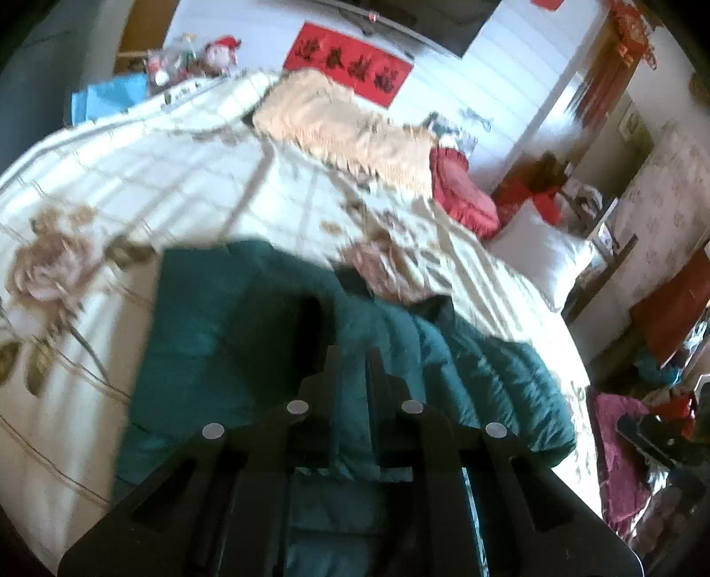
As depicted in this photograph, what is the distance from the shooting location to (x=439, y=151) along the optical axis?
1001mm

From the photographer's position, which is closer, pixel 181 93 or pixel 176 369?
pixel 176 369

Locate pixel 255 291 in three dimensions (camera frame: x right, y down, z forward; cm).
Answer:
(-8.1, 0.1, 22.1)

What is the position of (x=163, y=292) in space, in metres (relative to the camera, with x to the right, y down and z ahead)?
(-0.154, 0.002, 0.186)

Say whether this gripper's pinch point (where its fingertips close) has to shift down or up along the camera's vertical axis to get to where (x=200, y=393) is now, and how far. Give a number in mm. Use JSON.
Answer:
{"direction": "down", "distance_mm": 34}

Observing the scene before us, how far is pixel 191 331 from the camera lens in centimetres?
17.5

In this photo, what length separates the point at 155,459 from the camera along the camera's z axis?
0.120m

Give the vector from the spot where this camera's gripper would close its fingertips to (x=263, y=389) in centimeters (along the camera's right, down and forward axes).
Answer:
(-6.0, 3.4, 4.4)

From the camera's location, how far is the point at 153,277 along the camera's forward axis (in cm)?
23.5

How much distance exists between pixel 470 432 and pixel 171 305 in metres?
0.211

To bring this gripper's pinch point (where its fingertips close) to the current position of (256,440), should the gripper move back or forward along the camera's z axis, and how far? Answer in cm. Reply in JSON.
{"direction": "back", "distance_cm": 6.9}

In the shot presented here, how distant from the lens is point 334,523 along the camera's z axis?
0.461ft

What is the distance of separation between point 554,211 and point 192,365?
128.9 centimetres

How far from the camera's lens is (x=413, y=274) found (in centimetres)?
42.0

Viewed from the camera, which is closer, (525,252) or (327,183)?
(327,183)

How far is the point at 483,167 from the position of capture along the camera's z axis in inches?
43.03

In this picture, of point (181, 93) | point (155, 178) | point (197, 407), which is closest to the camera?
point (197, 407)

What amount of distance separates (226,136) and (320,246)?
42.6cm

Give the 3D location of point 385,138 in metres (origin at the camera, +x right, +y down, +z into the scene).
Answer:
(0.117, -0.520, 0.827)

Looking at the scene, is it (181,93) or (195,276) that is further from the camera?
(181,93)

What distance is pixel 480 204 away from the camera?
0.891 m

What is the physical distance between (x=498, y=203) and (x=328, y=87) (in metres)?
0.923

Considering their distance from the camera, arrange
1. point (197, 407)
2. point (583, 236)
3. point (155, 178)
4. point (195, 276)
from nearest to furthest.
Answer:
point (197, 407) < point (195, 276) < point (155, 178) < point (583, 236)

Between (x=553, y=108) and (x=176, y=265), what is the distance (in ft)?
4.933

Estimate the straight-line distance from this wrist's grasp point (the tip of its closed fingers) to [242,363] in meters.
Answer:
0.094

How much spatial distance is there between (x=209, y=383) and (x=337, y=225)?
1.112 ft

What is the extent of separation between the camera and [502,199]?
1.132 metres
